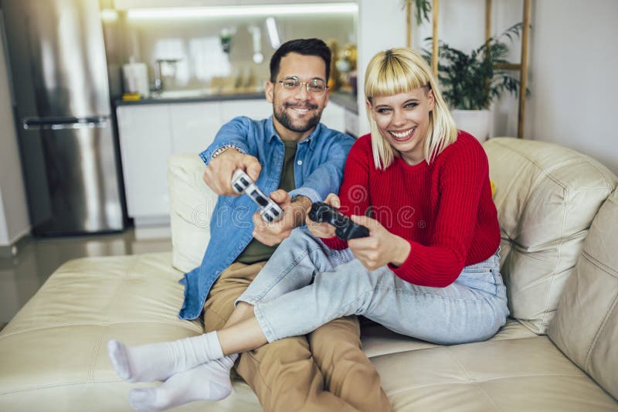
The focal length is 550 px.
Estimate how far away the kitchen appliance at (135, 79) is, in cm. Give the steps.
Endpoints: (143, 62), (143, 97)
Real size ~ 26.5 cm
Size in the image = 97 - 62 = 35 px
Distance = focal length * real size / size in the image = 550 * 26.5 / 35 = 416.4 cm
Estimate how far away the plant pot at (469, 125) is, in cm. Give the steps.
Endpoints: (452, 116), (492, 116)
Real size ~ 18.7 cm
Size in the image = 492 - 452 = 40 px
Distance = focal length * real size / size in the image = 550 * 18.7 / 40 = 257.1 cm
